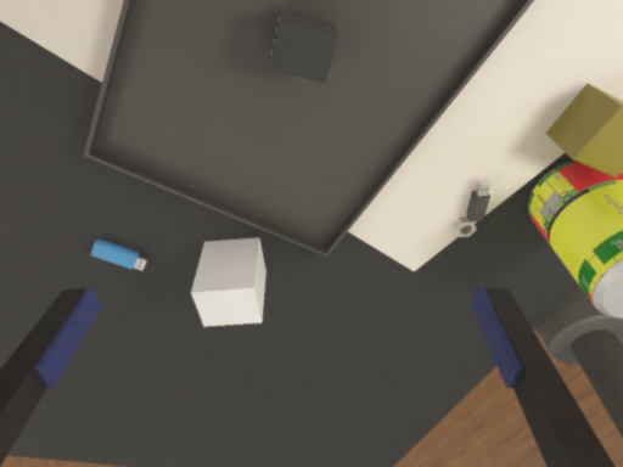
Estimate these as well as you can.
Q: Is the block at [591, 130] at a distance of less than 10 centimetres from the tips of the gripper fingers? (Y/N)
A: N.
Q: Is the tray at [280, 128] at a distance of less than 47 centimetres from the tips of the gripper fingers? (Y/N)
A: Y.
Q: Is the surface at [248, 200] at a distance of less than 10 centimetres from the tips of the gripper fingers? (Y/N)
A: N.
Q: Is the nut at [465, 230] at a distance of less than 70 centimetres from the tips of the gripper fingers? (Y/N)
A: Y.
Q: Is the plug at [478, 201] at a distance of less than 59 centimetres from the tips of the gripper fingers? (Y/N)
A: Y.
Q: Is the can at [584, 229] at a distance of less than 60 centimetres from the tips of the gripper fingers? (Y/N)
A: Y.
